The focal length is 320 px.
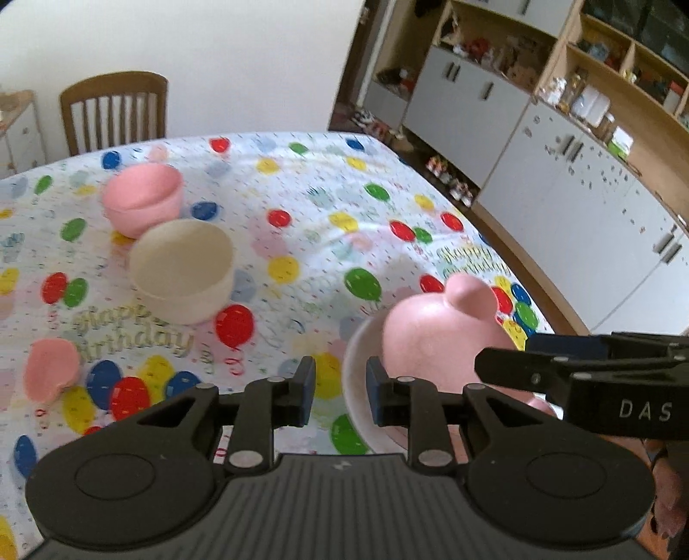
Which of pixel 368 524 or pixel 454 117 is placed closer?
pixel 368 524

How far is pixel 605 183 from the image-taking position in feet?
4.23

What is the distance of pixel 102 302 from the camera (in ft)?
0.94

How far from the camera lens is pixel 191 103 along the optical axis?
1.01 metres

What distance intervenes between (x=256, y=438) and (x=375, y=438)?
0.21 metres

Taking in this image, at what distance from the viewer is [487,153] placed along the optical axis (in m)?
1.95

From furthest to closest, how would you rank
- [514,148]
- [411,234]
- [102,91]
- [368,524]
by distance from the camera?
[514,148]
[102,91]
[411,234]
[368,524]

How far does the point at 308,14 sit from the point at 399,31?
2.10 m

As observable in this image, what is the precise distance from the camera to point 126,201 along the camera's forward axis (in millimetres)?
358

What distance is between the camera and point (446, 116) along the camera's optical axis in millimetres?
2144

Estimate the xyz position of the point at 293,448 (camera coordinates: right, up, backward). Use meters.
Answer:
(-0.042, -0.143, -0.257)

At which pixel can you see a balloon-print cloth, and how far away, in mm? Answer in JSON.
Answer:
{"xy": [302, 216], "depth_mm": 464}

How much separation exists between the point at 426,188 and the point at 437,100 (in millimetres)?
2079

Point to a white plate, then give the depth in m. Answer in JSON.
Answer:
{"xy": [358, 366], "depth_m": 0.297}

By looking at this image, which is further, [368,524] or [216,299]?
[216,299]

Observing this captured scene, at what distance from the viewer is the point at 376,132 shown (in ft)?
8.69

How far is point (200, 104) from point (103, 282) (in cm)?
105.6

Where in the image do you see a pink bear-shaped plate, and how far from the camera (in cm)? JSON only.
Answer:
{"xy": [435, 332], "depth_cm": 34.7}

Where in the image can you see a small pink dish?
(50,375)

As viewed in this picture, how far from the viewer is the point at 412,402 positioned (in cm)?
8.6

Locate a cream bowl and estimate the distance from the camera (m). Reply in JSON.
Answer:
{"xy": [183, 272], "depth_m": 0.326}

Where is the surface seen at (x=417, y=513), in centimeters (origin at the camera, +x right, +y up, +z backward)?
(1.3, -3.9, -4.4)

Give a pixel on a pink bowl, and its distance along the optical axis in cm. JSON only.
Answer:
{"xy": [142, 198], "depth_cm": 37.9}
